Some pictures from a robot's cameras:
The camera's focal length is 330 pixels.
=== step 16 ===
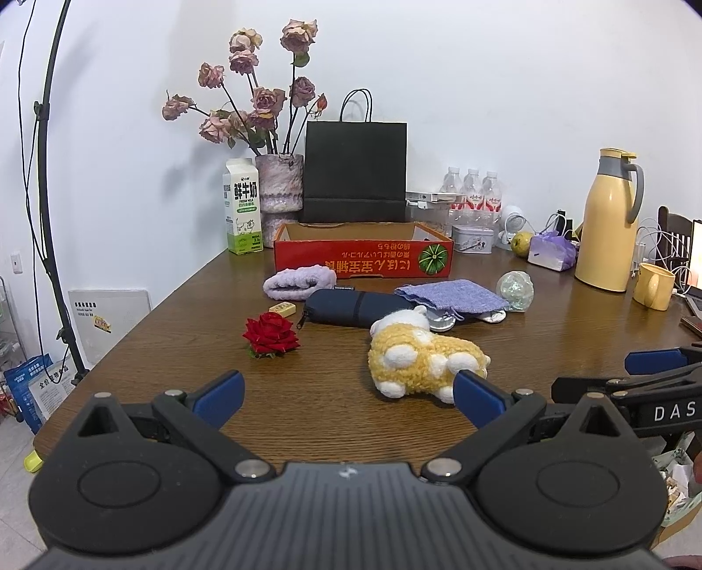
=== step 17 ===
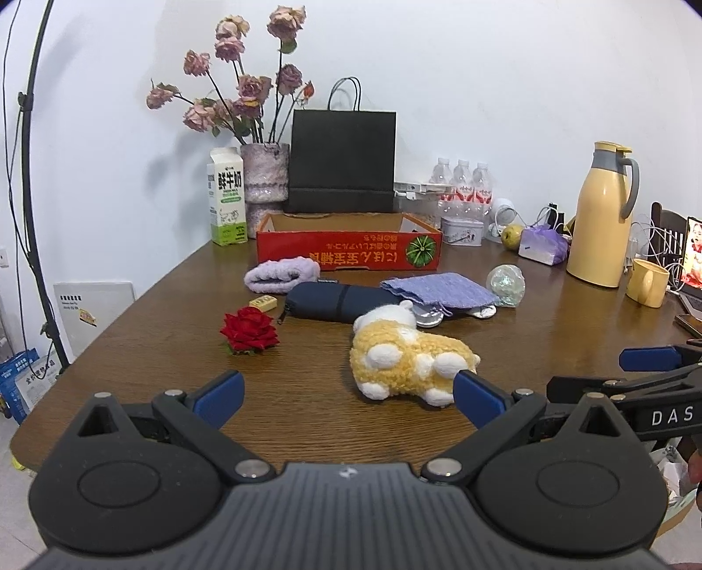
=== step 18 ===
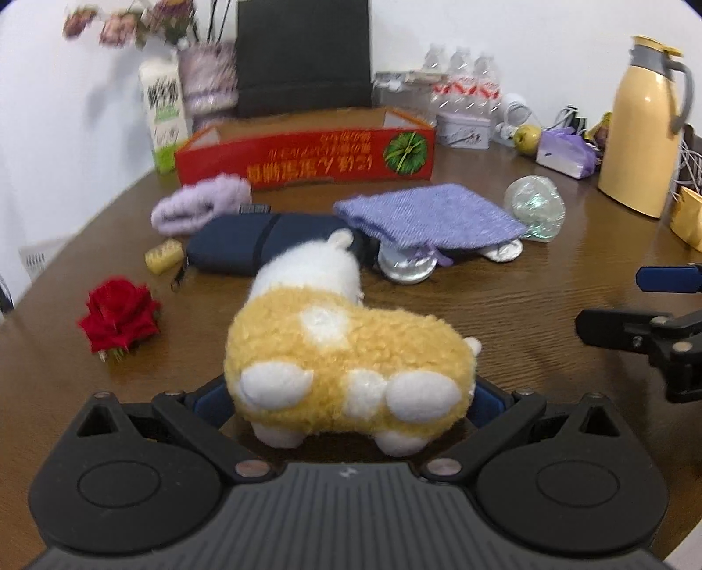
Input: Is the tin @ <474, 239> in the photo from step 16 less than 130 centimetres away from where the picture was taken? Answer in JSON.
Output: {"result": true}
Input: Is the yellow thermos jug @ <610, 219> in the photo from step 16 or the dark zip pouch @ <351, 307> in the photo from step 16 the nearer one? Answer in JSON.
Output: {"result": "dark zip pouch"}
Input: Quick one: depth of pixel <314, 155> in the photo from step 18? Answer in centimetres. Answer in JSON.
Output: {"result_cm": 36.3}
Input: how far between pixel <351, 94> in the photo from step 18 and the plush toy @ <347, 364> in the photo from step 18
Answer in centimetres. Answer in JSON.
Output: {"result_cm": 58.0}
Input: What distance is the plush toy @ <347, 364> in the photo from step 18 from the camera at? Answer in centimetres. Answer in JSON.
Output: {"result_cm": 10.2}
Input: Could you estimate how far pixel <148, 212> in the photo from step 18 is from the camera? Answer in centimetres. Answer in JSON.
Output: {"result_cm": 36.3}
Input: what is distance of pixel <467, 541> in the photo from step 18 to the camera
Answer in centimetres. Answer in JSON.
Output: {"result_cm": 3.8}
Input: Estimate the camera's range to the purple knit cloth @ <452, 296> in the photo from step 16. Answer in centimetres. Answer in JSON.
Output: {"result_cm": 41.2}
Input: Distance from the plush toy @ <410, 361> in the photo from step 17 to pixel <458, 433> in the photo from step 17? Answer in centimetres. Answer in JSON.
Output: {"result_cm": 6.7}
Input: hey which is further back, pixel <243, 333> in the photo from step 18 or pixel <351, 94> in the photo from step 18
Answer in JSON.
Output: {"result": "pixel <351, 94> in the photo from step 18"}
